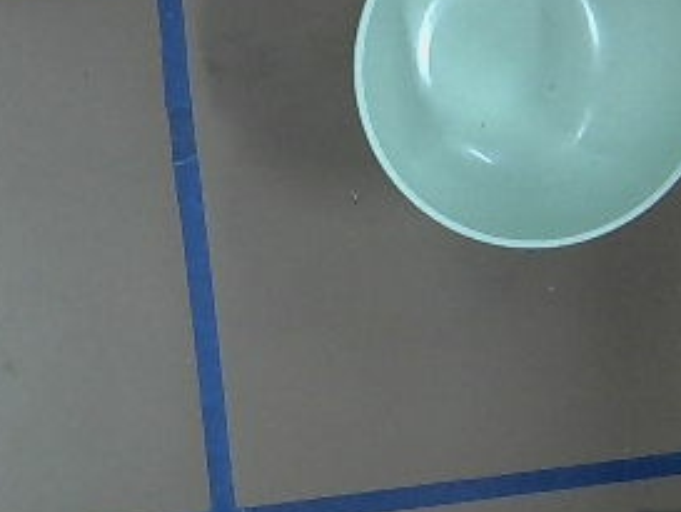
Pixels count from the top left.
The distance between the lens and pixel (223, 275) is 19 inches.
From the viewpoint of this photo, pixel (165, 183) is 19 inches away.
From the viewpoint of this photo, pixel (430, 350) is 20 inches away.
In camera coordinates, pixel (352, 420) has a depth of 20 inches.
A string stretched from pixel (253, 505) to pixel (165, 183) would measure 6 inches.
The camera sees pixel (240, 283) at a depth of 19 inches.
